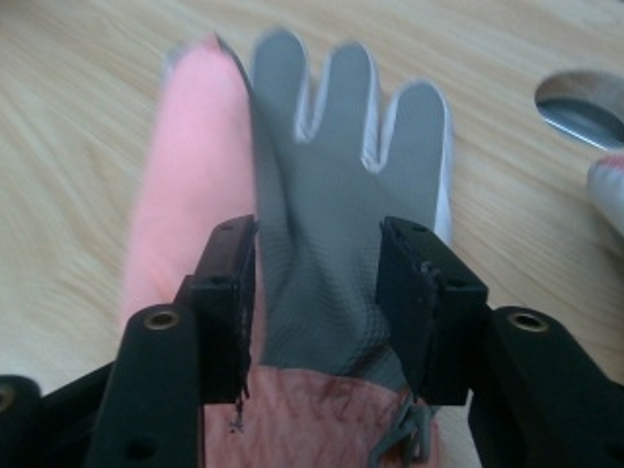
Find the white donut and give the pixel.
No white donut in this image.
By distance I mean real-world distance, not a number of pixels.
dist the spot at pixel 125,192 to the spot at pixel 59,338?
2.5 inches.
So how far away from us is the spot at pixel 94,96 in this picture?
8.1 inches.
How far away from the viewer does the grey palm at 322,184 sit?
5.0 inches.
